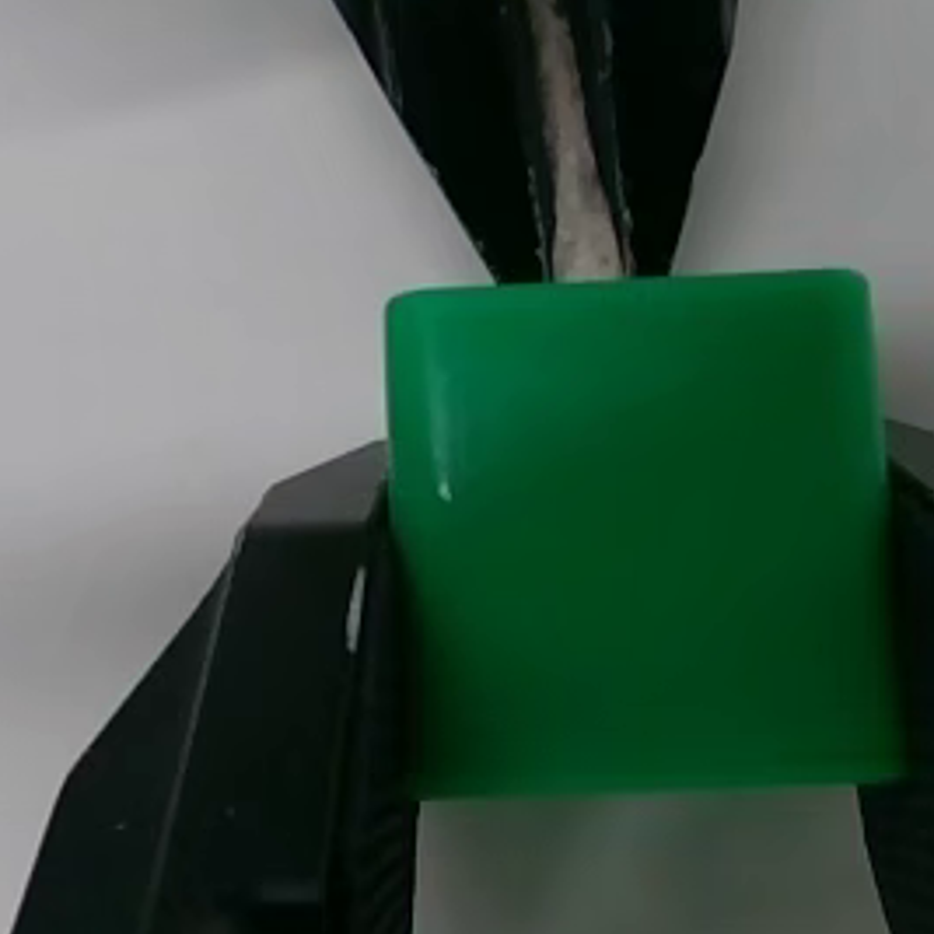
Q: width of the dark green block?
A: I'd estimate 2.8 cm.
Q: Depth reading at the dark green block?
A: I'd estimate 7.7 cm.
